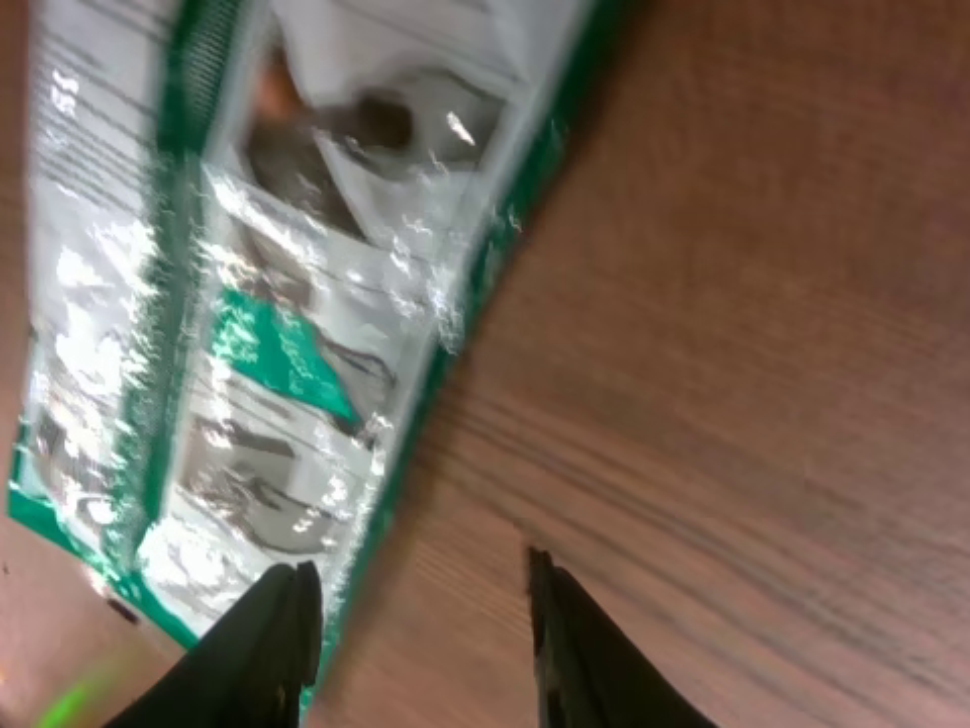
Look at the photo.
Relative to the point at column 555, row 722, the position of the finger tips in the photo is higher.
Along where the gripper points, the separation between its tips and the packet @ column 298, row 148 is 7 centimetres.
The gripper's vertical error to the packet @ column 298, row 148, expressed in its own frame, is 6 centimetres up.
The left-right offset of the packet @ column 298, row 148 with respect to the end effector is 2 centimetres to the left.
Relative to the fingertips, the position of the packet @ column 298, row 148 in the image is higher.
